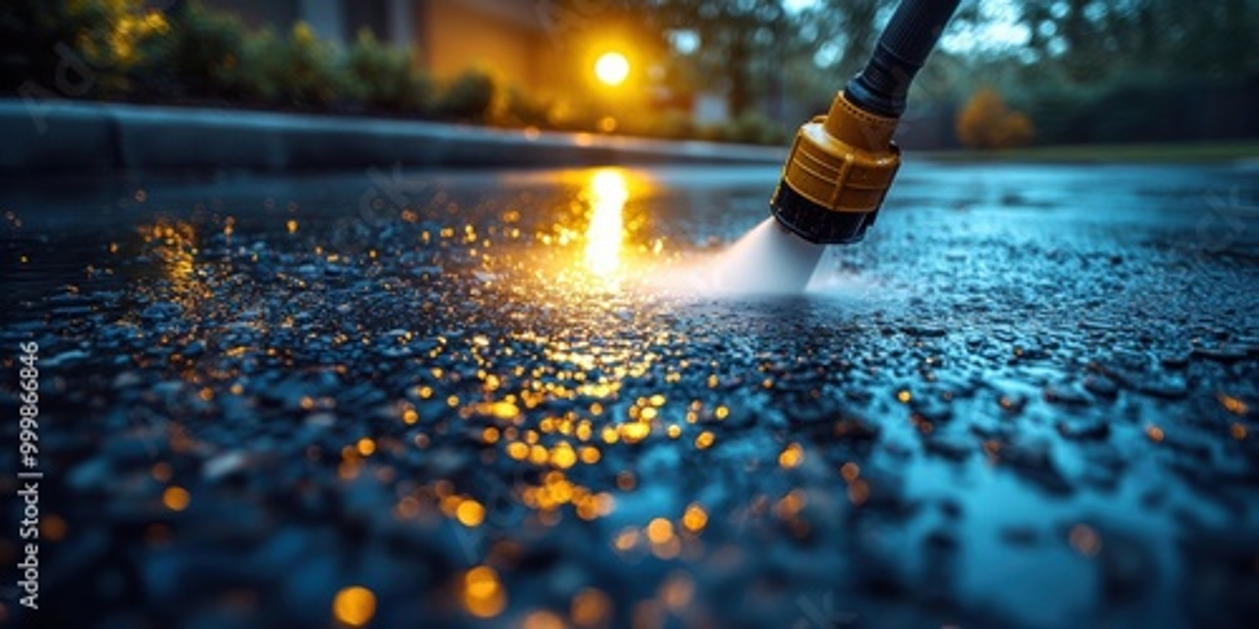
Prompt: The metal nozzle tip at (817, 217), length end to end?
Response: End to end, the metal nozzle tip at (817, 217) spans about 5.0 cm.

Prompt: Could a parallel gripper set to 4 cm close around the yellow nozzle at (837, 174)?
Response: Nope

